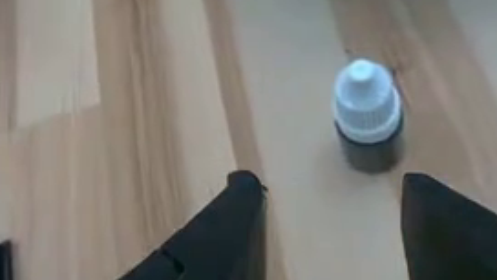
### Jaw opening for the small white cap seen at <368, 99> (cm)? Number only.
1.7

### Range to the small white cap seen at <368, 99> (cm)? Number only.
14.3

